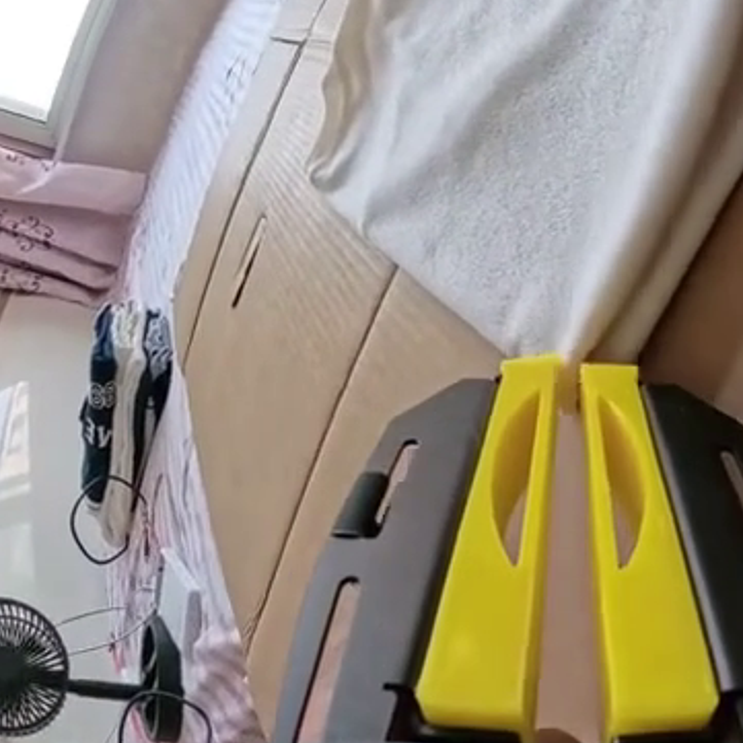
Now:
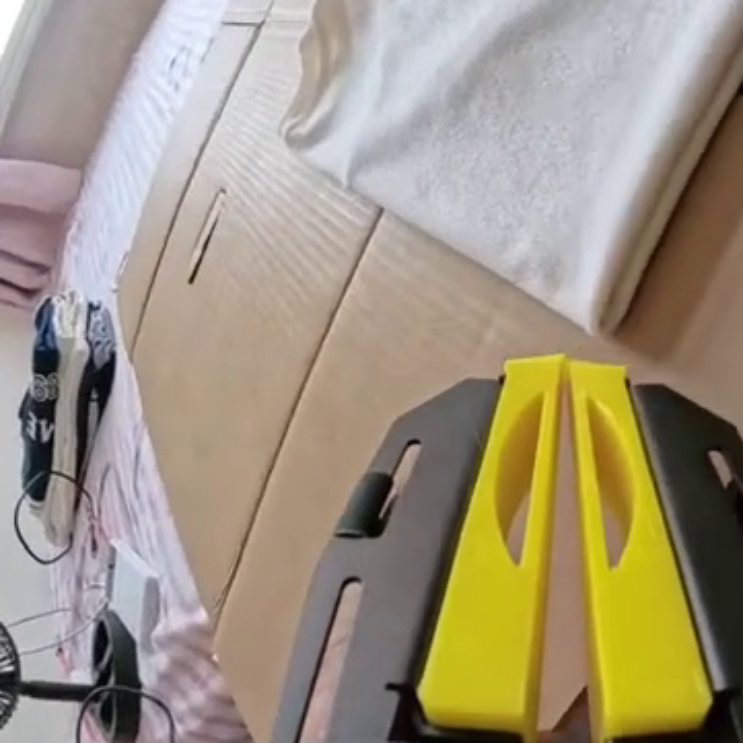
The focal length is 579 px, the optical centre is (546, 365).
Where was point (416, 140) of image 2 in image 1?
[424, 194]
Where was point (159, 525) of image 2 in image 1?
[203, 541]
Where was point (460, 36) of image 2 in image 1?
[468, 78]
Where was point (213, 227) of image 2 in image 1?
[254, 252]
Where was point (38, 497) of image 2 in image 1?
[96, 498]
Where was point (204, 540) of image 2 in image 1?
[240, 564]
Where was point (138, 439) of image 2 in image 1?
[188, 453]
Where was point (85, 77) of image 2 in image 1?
[149, 83]
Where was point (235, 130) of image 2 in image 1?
[277, 154]
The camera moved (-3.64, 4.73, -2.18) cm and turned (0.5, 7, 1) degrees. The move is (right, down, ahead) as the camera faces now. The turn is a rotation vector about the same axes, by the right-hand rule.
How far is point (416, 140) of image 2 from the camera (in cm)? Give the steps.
Match in image 1: (424, 194)
Lens distortion: too large to triangulate
Depth ≈ 37.6 cm
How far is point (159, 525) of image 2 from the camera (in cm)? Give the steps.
Match in image 1: (203, 541)
Lens distortion: too large to triangulate
Depth ≈ 68.4 cm
